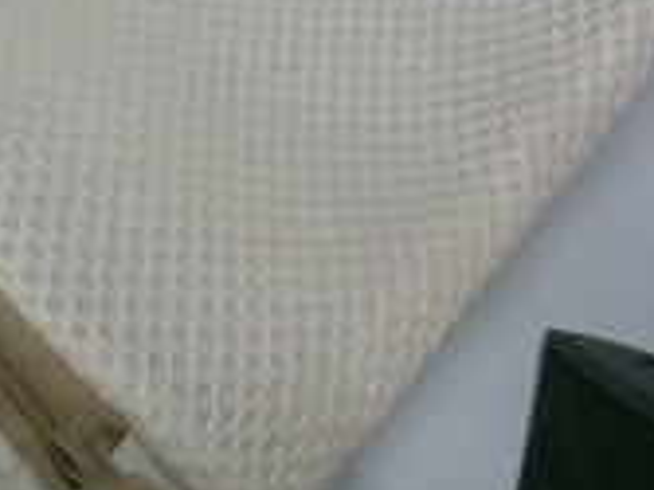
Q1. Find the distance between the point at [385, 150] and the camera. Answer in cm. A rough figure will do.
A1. Depth: 16 cm.

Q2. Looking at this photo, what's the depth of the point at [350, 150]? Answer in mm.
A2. It's 162 mm away.

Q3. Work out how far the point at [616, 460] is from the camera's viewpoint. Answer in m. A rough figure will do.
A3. The depth is 0.08 m.

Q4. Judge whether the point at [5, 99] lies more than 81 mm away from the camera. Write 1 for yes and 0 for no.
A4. 1

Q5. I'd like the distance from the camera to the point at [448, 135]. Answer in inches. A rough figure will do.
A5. Roughly 7 in from the viewpoint.

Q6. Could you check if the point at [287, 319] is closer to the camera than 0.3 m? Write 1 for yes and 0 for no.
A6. 1

